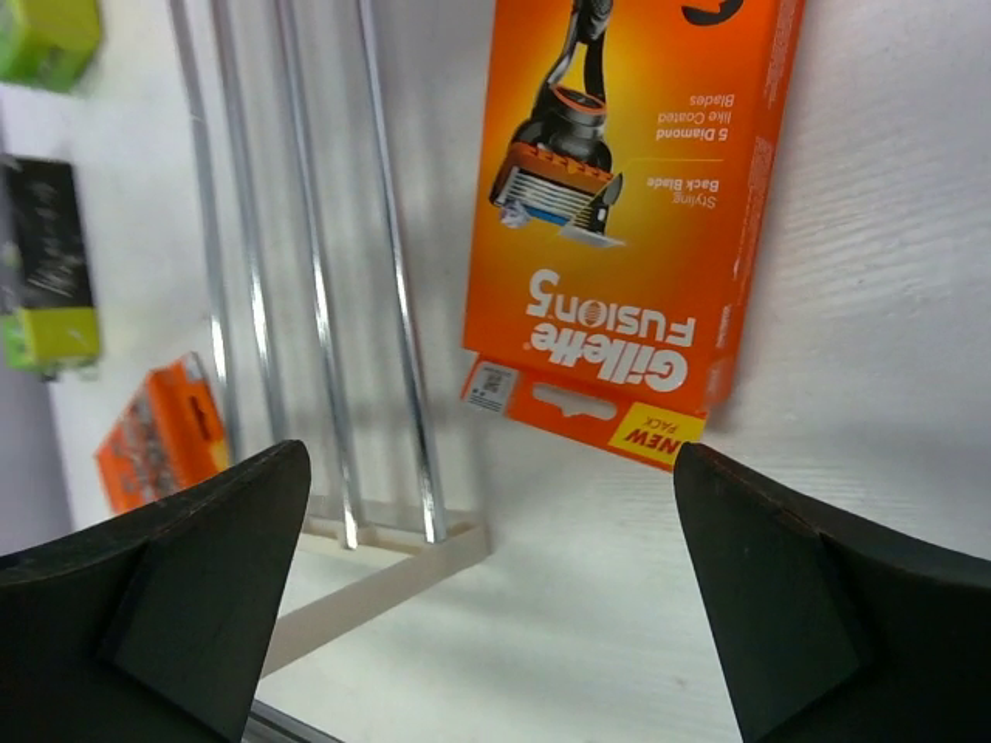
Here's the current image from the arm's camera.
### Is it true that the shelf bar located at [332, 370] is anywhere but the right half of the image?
Yes

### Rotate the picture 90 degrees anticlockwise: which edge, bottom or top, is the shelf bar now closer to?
Bottom

